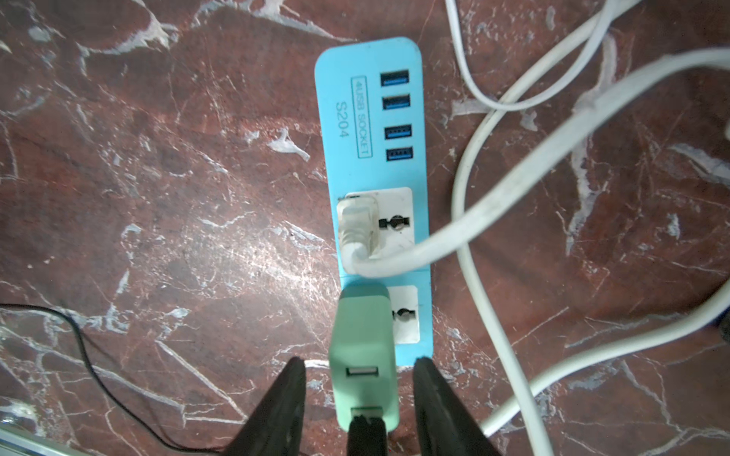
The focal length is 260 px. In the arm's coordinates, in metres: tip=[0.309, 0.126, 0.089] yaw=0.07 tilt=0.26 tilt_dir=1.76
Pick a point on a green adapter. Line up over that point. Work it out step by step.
Green adapter: at (363, 345)
Spot straight below the gripper: (360, 365)
Offset right in the image ≈ 0.001 m
Offset up in the image ≈ 0.007 m
Image right, in the arm's axes = (cos(yaw), sin(yaw)) = (cos(0.07), sin(0.07)) = (0.998, 0.070)
Image up, in the arm's axes = (-sin(yaw), cos(yaw)) = (-0.070, 0.998)
Move = offset right × image right + offset up × image up = 0.001 × (0.998, 0.070) + 0.007 × (-0.070, 0.998) = (0.001, 0.007) m
New position = tip + move = (0.309, 0.126) + (0.001, 0.007) = (0.310, 0.133) m
Length of the move = √(0.001² + 0.007²) = 0.007 m
Lined up already (within 0.02 m)? 0.007 < 0.02, so yes
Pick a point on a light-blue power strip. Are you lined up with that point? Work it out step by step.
Light-blue power strip: at (368, 76)
Spot straight below the gripper: (360, 365)
Offset right in the image ≈ 0.002 m
Offset up in the image ≈ 0.106 m
Image right, in the arm's axes = (cos(yaw), sin(yaw)) = (cos(0.07), sin(0.07)) = (0.998, 0.070)
Image up, in the arm's axes = (-sin(yaw), cos(yaw)) = (-0.070, 0.998)
Move = offset right × image right + offset up × image up = 0.002 × (0.998, 0.070) + 0.106 × (-0.070, 0.998) = (-0.005, 0.106) m
New position = tip + move = (0.309, 0.126) + (-0.005, 0.106) = (0.304, 0.232) m
Length of the move = √((-0.005)² + 0.106²) = 0.106 m
Lined up (within 0.02 m)? 0.106 ≥ 0.02, so no
